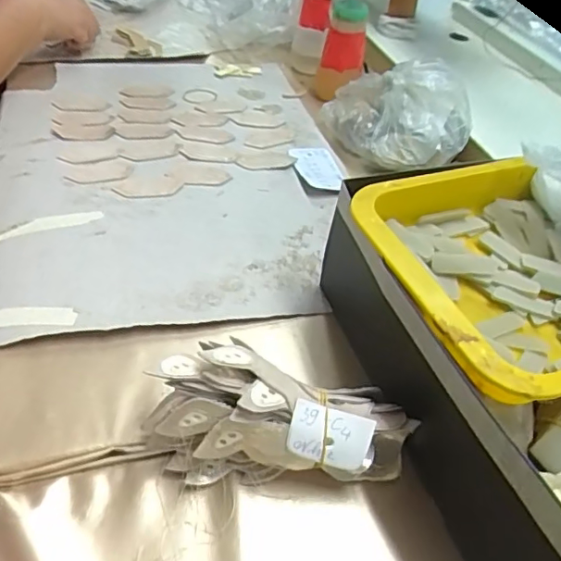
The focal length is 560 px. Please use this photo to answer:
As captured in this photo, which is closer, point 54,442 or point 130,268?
point 54,442

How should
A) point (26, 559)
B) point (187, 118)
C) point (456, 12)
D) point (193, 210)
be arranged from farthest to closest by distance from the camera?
1. point (456, 12)
2. point (187, 118)
3. point (193, 210)
4. point (26, 559)

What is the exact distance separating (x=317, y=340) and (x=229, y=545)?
0.174 metres

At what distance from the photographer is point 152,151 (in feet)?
2.098

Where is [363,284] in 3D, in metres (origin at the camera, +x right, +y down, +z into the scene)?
(0.064, 0.003, 0.435)

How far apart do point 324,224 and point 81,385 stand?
0.280 meters

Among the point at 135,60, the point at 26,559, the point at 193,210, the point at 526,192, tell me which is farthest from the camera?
the point at 135,60

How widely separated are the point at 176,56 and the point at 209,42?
0.185ft

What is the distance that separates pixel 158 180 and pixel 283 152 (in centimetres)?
15.5

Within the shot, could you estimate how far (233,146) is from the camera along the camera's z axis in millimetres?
662

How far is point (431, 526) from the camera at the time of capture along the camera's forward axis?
0.366 metres

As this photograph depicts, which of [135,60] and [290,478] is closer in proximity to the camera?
[290,478]

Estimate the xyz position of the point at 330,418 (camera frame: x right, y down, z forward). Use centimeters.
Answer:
(3.2, 8.8, 35.5)

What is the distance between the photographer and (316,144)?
2.209 feet

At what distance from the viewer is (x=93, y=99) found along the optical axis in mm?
708

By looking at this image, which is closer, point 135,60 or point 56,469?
point 56,469

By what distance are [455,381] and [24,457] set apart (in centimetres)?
27.5

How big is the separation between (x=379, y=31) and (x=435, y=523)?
729 mm

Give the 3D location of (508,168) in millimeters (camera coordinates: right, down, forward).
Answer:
(183, -90, 451)

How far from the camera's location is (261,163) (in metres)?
0.641

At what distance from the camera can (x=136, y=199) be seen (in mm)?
571

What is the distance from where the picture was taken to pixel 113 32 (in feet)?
2.701

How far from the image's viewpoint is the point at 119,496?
1.191 ft
